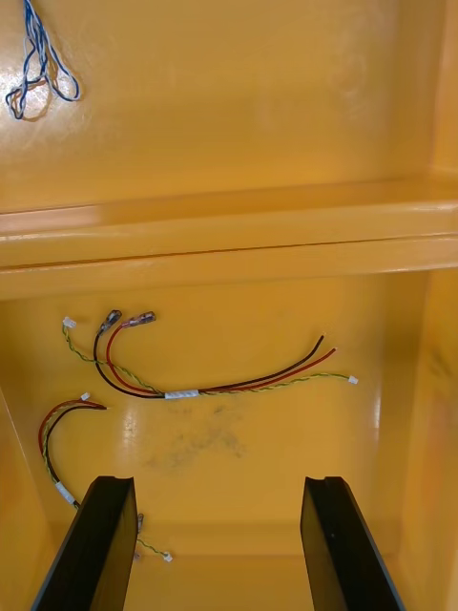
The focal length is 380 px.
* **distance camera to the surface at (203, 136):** 21 cm
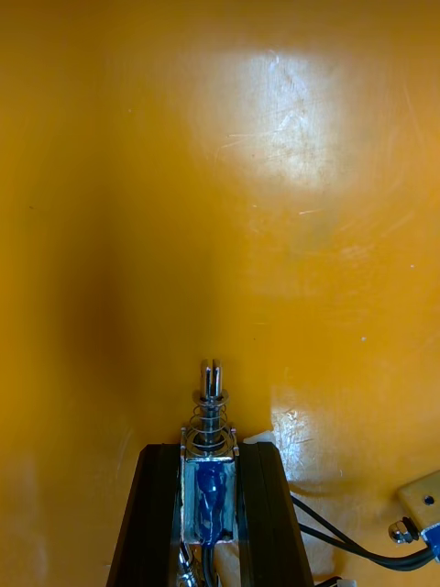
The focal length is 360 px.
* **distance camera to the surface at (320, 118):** 8 cm
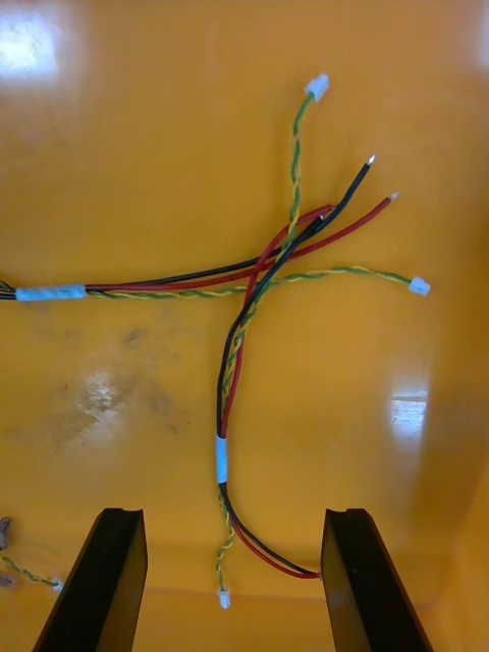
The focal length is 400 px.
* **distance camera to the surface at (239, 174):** 12 cm
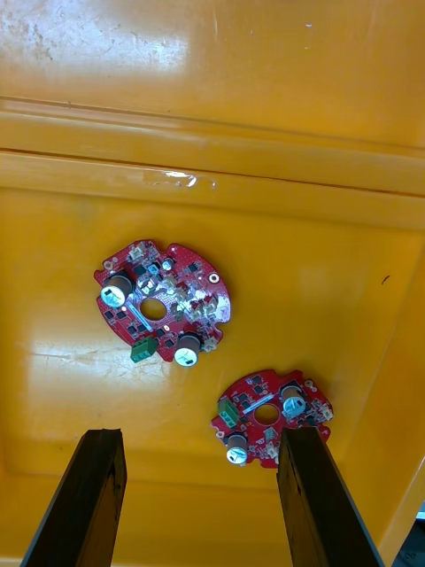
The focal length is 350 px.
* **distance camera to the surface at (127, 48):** 18 cm
